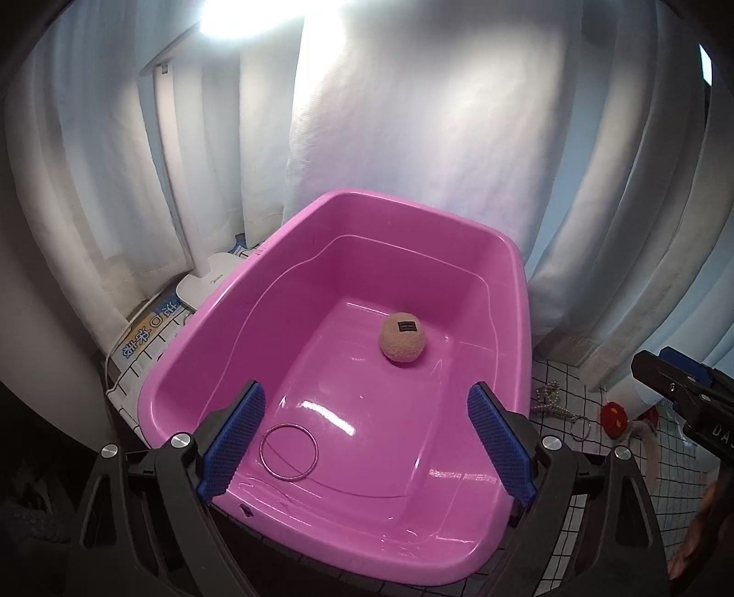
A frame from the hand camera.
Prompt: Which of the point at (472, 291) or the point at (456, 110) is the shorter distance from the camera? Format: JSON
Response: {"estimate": "point at (456, 110)"}

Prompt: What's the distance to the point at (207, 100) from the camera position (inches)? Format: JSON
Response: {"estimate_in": 12.2}

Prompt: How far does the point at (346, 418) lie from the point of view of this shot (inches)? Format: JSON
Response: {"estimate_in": 12.9}

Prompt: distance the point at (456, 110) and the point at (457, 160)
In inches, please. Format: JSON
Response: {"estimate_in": 2.5}

